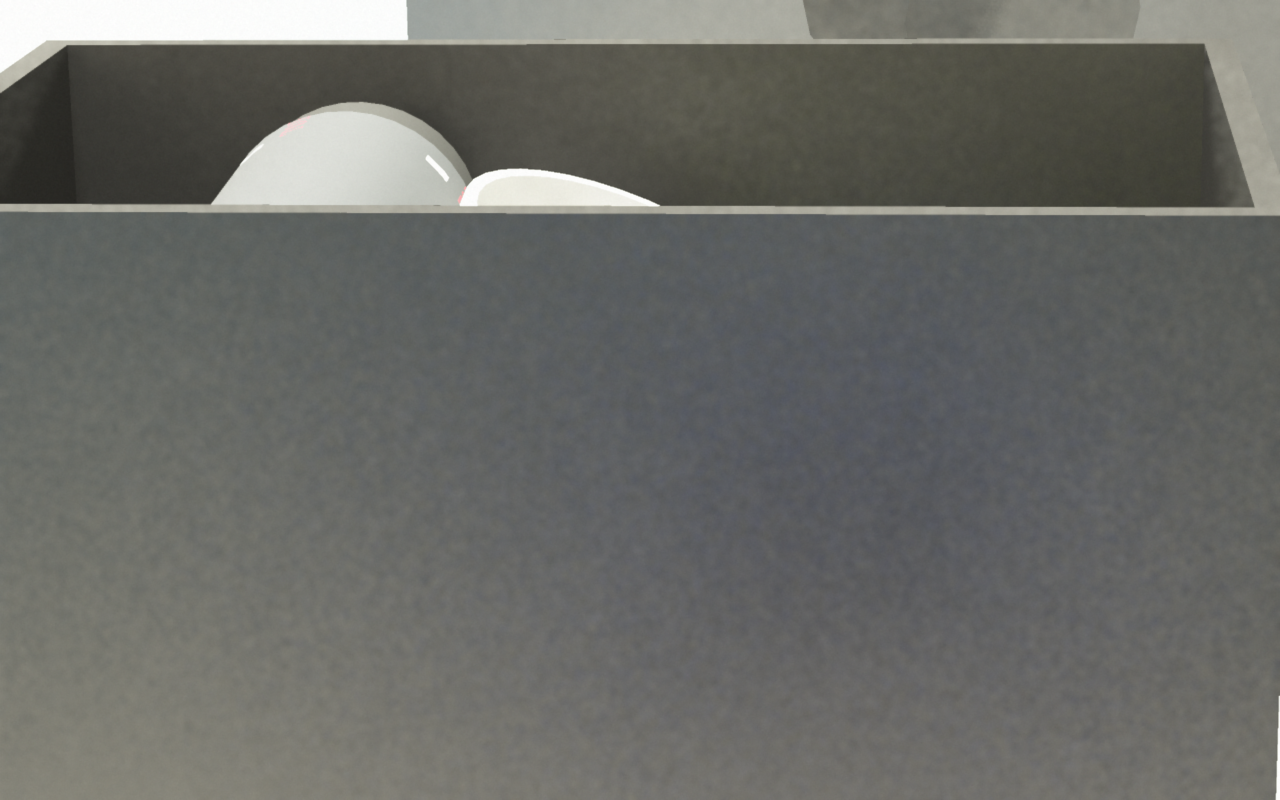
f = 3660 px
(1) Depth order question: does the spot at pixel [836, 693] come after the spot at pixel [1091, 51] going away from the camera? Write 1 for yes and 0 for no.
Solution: 0
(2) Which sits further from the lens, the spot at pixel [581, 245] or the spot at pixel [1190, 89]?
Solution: The spot at pixel [1190, 89].
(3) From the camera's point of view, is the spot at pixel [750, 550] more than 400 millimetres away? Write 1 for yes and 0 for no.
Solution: 1
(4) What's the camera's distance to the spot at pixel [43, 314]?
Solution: 746 millimetres.
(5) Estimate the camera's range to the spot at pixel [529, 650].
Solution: 756 millimetres.
